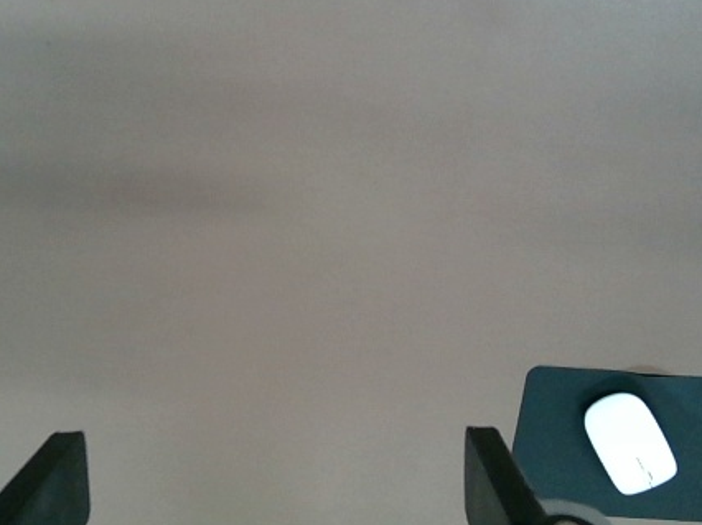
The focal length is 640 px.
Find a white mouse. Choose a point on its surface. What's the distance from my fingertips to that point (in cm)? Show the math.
Where the fingertips would meet: pixel (279, 440), depth ~ 16.4 cm
White mouse: pixel (628, 440), depth ~ 54.6 cm
Forward = object depth - fingertip depth = 54.6 - 16.4 = 38.2 cm
Right of the fingertips ~ 27.6 cm
Down from the fingertips ~ 14.5 cm
Distance = sqrt(forward**2 + right**2 + down**2) = sqrt(38.2**2 + 27.6**2 + 14.5**2) = 49.3 cm
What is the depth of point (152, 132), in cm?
48.5
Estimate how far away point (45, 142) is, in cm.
48.9
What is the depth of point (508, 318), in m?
0.534
